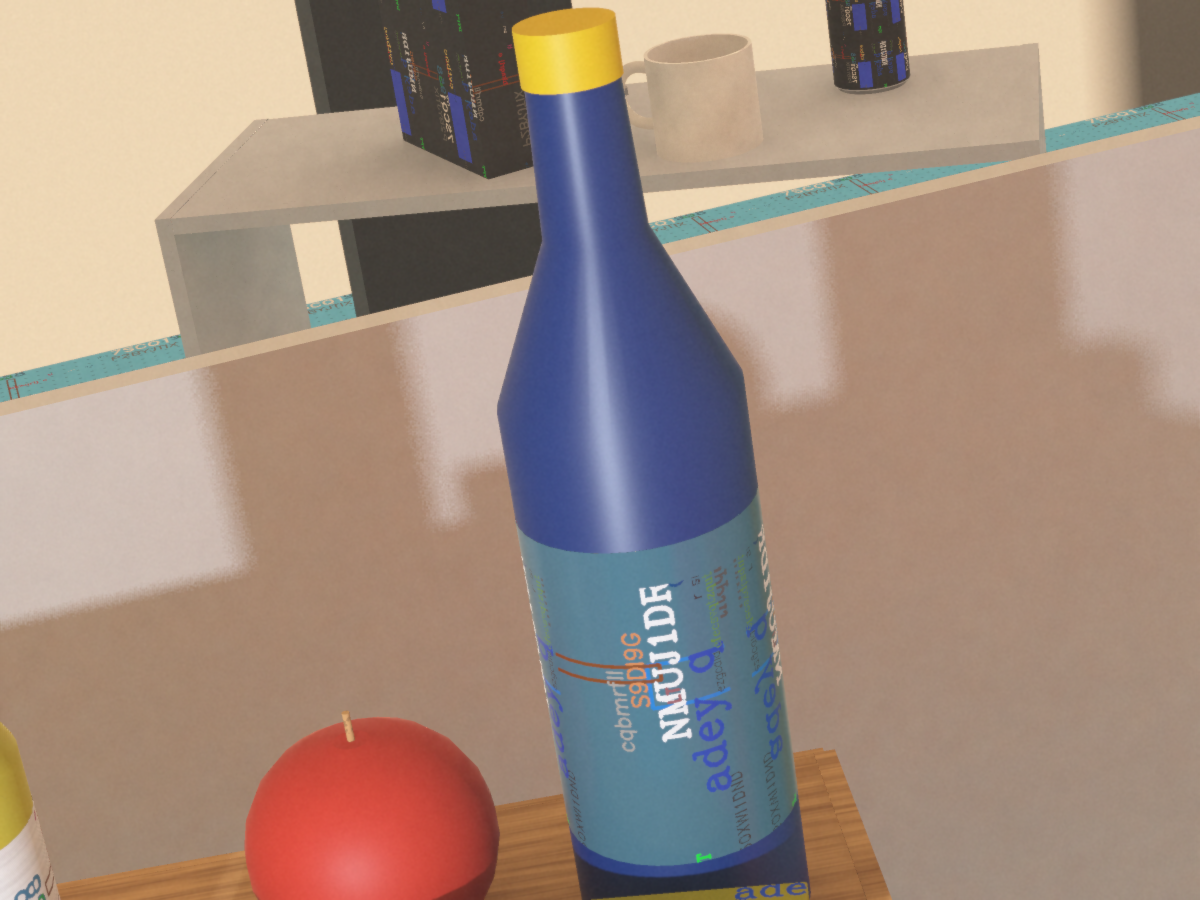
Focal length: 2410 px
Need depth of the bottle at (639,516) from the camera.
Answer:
70.9cm
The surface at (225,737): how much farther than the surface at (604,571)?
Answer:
58.3cm
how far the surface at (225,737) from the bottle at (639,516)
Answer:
64.4cm
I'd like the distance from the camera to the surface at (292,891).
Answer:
76.5cm
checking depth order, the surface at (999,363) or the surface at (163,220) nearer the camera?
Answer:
The surface at (999,363)
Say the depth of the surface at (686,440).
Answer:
70.5cm
